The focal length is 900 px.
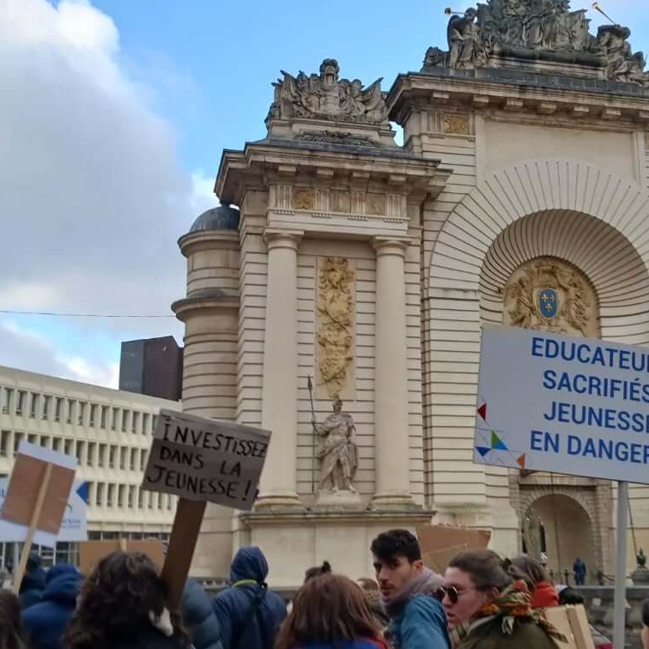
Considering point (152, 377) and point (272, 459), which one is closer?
point (272, 459)

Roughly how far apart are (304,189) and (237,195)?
2.53 metres

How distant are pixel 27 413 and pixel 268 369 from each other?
44.4m

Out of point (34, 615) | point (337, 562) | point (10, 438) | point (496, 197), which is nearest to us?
point (34, 615)

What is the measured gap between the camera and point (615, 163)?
26.8 m

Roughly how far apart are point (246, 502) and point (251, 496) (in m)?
0.04

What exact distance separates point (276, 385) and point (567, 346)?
17642 mm

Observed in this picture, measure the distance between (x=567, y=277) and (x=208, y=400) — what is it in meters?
11.5

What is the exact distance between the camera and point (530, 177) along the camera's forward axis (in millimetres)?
26082

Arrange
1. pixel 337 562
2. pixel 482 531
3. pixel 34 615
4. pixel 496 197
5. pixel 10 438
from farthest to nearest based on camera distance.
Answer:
pixel 10 438 → pixel 496 197 → pixel 337 562 → pixel 482 531 → pixel 34 615

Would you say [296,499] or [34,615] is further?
[296,499]

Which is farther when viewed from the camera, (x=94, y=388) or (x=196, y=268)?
(x=94, y=388)

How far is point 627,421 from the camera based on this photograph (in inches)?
216

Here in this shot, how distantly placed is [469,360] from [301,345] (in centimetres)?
467

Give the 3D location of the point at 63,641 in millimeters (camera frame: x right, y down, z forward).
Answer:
(-1177, 1431, 4097)

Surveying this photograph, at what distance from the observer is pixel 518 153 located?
26331 millimetres

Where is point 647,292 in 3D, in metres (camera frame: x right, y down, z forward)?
(9.56, -0.96, 26.16)

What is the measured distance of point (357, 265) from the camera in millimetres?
24629

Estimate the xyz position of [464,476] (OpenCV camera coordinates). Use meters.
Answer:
(3.72, 4.03, 23.58)

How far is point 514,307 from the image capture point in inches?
1049

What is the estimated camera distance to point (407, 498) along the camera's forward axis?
22.3 m

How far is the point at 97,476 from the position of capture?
6684 centimetres

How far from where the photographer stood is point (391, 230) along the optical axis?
79.8ft
